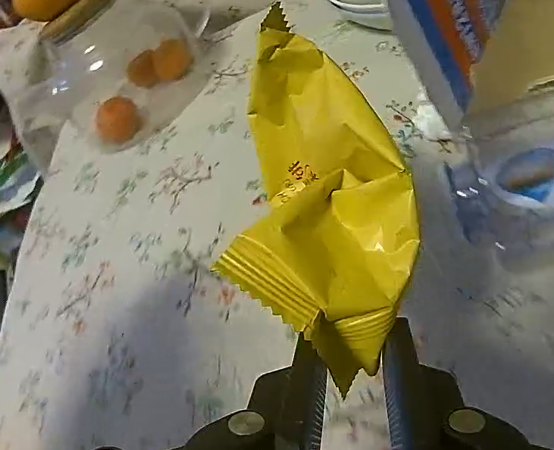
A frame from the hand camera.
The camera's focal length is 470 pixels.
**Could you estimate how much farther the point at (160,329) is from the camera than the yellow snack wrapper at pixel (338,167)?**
about 12.8 cm

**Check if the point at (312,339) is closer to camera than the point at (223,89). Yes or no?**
yes

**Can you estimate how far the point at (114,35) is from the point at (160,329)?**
about 24.7 cm

